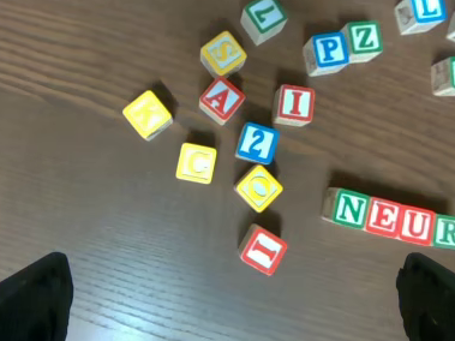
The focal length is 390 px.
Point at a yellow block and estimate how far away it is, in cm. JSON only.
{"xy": [257, 187], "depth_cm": 32.7}
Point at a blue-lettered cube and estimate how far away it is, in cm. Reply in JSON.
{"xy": [327, 49], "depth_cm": 34.5}
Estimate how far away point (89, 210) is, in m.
0.34
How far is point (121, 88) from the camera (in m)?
0.35
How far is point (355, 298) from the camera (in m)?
0.36
